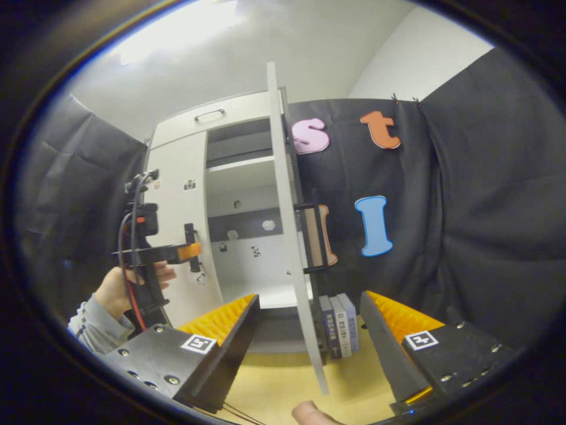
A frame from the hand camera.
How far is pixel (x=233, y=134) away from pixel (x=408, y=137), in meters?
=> approx 0.931 meters
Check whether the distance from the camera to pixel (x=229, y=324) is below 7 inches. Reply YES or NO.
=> YES
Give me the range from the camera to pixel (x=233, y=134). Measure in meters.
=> The camera is 0.648 meters from pixel (x=233, y=134).
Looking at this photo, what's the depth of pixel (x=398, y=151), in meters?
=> Its depth is about 0.854 meters.
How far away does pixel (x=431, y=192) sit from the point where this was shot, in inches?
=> Pixel (x=431, y=192) sits about 30.2 inches away.
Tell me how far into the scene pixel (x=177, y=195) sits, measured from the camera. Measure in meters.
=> 0.493 meters, roughly.
